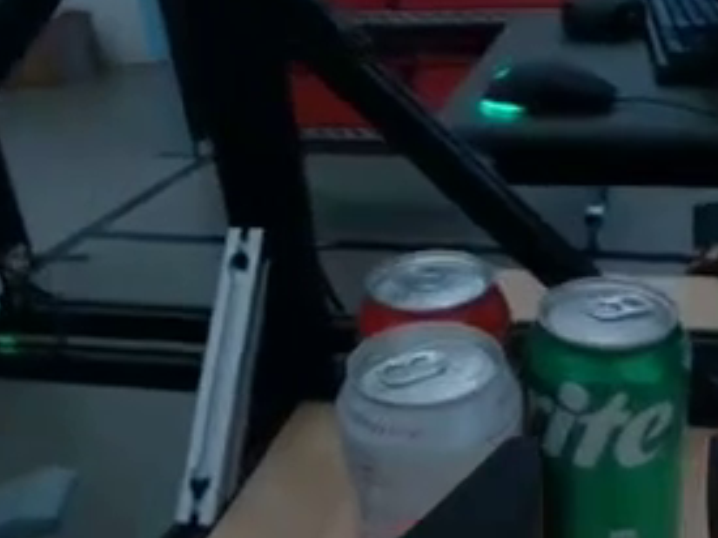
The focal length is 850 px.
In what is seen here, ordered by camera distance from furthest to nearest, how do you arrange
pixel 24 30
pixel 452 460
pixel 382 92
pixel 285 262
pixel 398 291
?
pixel 24 30
pixel 285 262
pixel 382 92
pixel 398 291
pixel 452 460

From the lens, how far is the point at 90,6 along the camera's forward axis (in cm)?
498.1

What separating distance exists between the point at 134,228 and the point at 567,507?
9.617ft

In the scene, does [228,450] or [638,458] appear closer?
[638,458]

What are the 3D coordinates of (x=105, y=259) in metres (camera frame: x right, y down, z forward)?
(-0.771, -0.022, 2.863)

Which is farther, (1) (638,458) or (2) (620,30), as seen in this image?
(2) (620,30)

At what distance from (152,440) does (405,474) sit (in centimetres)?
25.9

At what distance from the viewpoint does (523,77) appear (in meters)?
0.782

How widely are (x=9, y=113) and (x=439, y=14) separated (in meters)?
2.931

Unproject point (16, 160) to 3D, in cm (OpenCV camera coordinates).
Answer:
(-138.0, -43.8, 386.9)

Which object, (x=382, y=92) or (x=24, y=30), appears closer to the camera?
(x=382, y=92)

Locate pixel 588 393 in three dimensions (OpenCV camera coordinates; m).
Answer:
(0.082, 0.044, 0.294)

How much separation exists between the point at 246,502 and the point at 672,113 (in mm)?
513

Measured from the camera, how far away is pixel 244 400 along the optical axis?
1.484 feet

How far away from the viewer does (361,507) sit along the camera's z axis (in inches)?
11.84

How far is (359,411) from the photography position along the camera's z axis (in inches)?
11.27

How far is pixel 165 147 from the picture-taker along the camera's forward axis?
150.72 inches

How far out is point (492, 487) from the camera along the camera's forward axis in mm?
86

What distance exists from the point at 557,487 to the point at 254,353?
0.626 feet

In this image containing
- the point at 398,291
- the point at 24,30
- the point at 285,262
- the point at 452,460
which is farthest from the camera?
the point at 24,30

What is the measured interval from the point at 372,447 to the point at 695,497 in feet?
0.630

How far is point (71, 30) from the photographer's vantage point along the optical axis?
4946 millimetres

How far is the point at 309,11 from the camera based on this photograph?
0.416m
